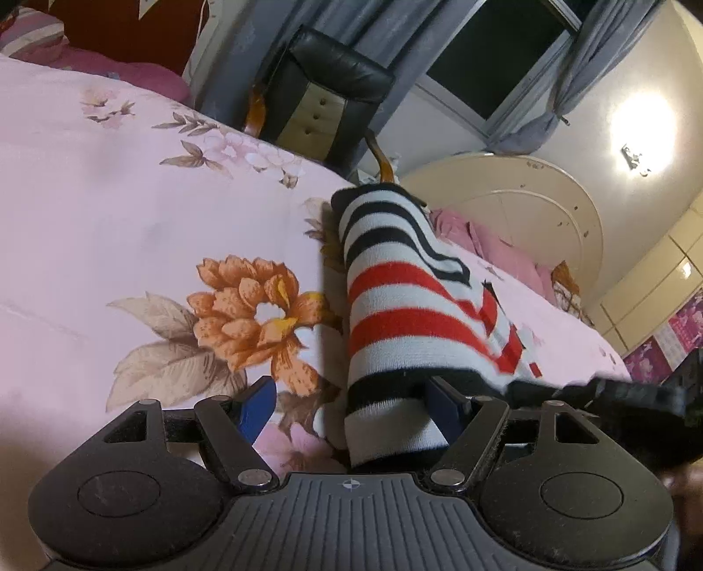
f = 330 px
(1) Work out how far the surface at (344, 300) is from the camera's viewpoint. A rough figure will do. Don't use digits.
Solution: Twenty-four centimetres
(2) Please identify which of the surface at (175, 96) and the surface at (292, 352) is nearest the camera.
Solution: The surface at (292, 352)
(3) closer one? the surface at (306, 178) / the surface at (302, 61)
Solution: The surface at (306, 178)
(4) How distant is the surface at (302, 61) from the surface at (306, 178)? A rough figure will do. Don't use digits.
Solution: Ninety-seven centimetres
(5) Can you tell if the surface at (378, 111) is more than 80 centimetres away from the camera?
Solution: Yes
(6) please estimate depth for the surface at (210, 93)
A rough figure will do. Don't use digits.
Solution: One hundred ten centimetres
